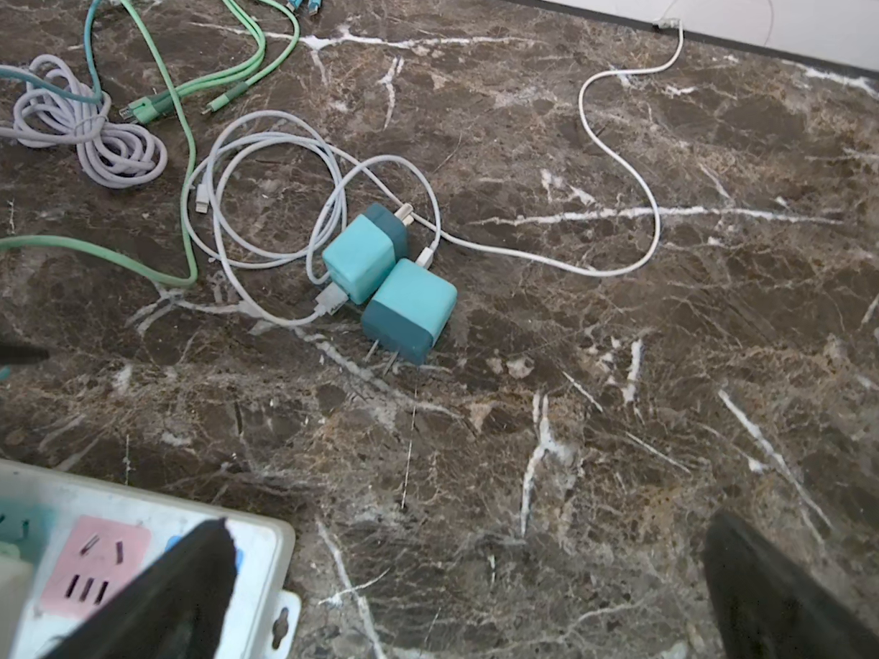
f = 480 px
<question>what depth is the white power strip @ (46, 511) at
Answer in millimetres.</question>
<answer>The camera is 212 mm from the white power strip @ (46, 511).</answer>
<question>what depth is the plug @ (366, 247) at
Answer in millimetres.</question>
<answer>The camera is 271 mm from the plug @ (366, 247).</answer>
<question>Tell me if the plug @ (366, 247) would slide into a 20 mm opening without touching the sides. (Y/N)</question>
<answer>N</answer>
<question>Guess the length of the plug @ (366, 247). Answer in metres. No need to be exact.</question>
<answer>Probably 0.05 m.</answer>
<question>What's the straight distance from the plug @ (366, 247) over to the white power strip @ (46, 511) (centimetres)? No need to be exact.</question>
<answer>Around 18 cm, point to point.</answer>
